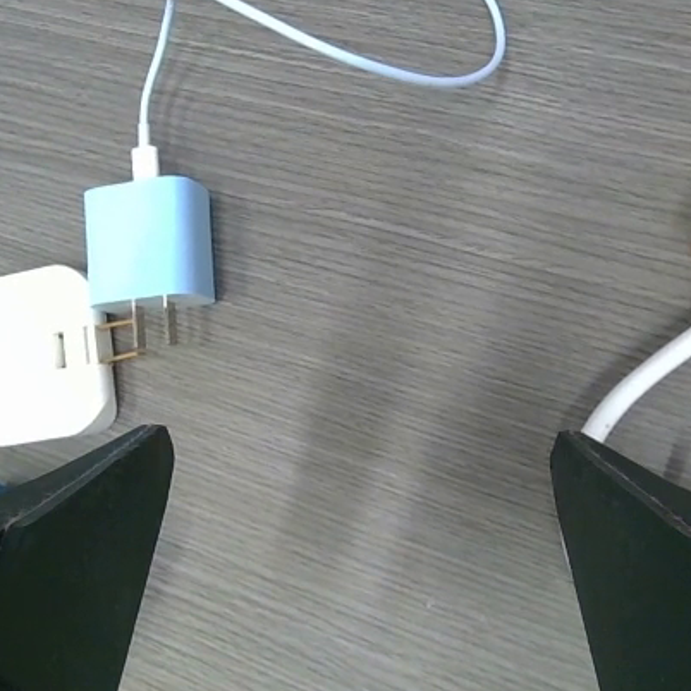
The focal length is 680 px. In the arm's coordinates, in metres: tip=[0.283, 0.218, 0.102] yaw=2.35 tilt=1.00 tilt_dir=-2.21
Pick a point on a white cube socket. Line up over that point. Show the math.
White cube socket: pixel (31, 353)
Going straight down, the gripper lands at: (420, 448)
Offset right in the image ≈ -0.144 m
Offset up in the image ≈ 0.034 m
Image right, in the arm's axes = (cos(yaw), sin(yaw)) = (cos(2.35), sin(2.35)) = (-0.703, 0.711)
Image up, in the arm's axes = (-sin(yaw), cos(yaw)) = (-0.711, -0.703)
Move = offset right * image right + offset up * image up = -0.144 * (-0.703, 0.711) + 0.034 * (-0.711, -0.703) = (0.077, -0.126) m
Target = tip + move = (0.283, 0.218) + (0.077, -0.126) = (0.360, 0.092) m
Length of the move = sqrt(0.077^2 + (-0.126)^2) = 0.148 m
Lined up before the move (within 0.02 m)? 0.148 >= 0.02, so no
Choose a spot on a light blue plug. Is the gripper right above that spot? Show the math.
Light blue plug: pixel (148, 241)
Going straight down, the gripper lands at: (420, 448)
Offset right in the image ≈ -0.090 m
Offset up in the image ≈ 0.070 m
Image right, in the arm's axes = (cos(yaw), sin(yaw)) = (cos(2.35), sin(2.35)) = (-0.703, 0.711)
Image up, in the arm's axes = (-sin(yaw), cos(yaw)) = (-0.711, -0.703)
Move = offset right * image right + offset up * image up = -0.090 * (-0.703, 0.711) + 0.070 * (-0.711, -0.703) = (0.013, -0.113) m
Target = tip + move = (0.283, 0.218) + (0.013, -0.113) = (0.296, 0.105) m
Length of the move = sqrt(0.013^2 + (-0.113)^2) = 0.114 m
Lined up (within 0.02 m)? 0.114 >= 0.02, so no
